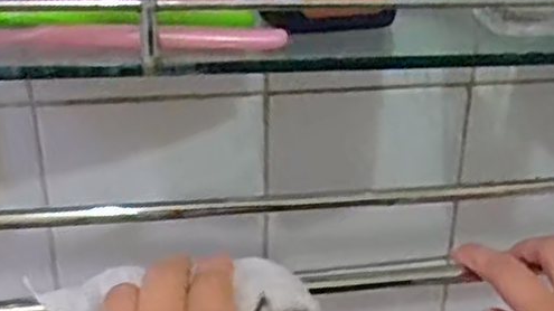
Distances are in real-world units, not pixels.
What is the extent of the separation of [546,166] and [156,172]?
30.7 cm

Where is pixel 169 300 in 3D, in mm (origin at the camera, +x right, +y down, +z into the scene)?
(-52, 71, 390)

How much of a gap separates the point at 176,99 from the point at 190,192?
7.2 centimetres

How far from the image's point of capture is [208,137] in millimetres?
577

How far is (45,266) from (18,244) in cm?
2.5

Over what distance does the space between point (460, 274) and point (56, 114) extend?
0.944 ft

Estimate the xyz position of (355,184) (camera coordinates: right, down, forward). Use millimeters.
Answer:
(60, 22, 597)

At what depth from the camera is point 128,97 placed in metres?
0.555

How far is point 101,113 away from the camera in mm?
557

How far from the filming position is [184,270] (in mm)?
417

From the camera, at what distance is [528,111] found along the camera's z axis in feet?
1.987

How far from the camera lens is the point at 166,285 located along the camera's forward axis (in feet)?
1.314

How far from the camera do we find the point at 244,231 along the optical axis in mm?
593

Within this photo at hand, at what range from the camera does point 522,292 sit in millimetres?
425

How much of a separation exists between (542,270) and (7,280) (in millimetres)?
373

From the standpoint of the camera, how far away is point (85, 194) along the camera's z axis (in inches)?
22.56

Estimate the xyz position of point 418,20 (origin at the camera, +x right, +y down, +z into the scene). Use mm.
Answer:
(104, -99, 576)
